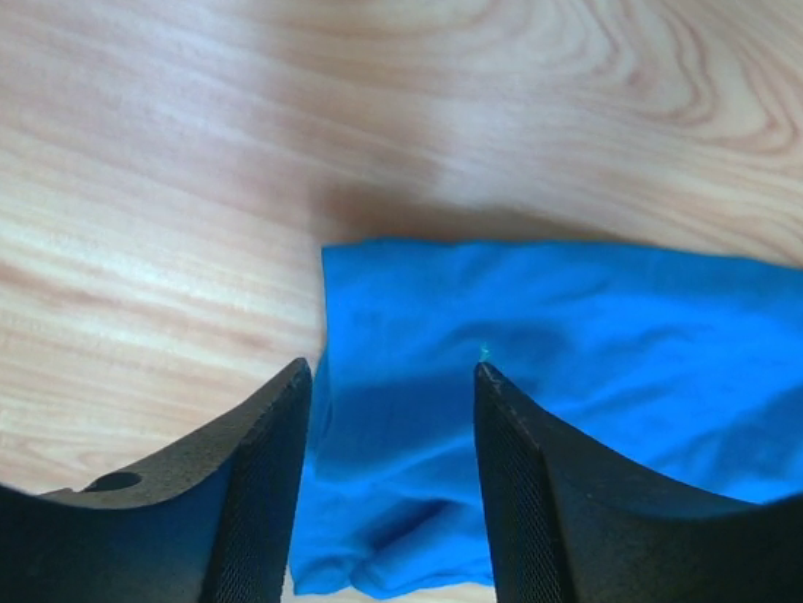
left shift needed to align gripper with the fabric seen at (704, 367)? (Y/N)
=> N
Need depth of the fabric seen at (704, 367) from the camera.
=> 20.7 cm or so.
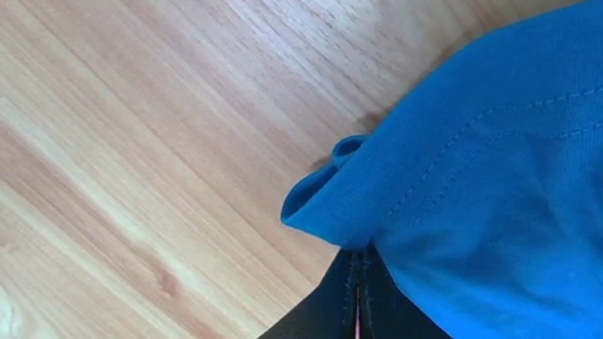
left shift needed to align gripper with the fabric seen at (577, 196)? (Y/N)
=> N
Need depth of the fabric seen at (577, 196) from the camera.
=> 12.5 cm or so.
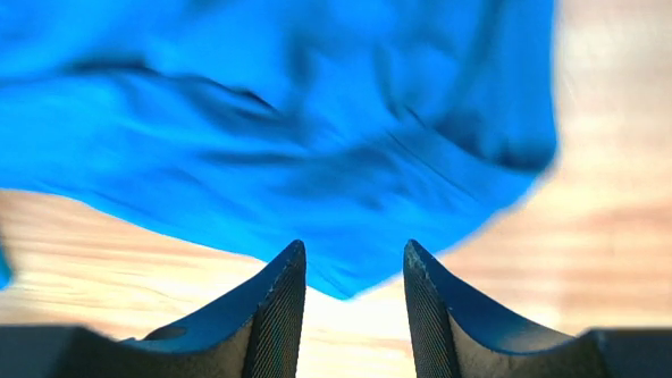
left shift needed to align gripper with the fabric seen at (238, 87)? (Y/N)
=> Y
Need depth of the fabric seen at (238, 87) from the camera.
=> 22.3 cm or so.
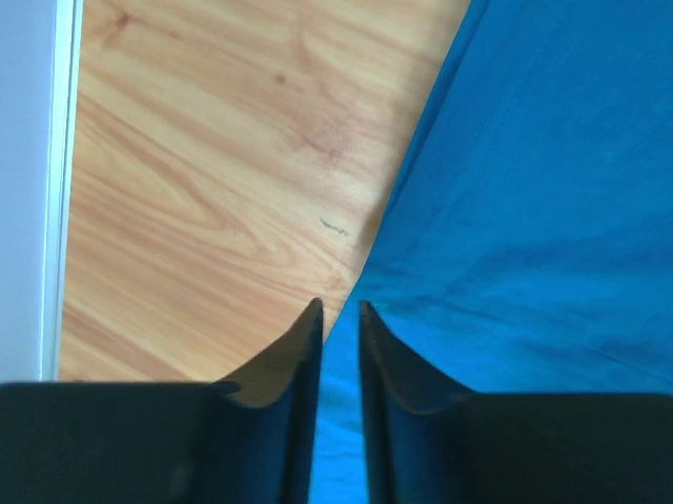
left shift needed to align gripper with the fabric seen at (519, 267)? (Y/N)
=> N
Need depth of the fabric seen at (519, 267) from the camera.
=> 15.8 cm or so.
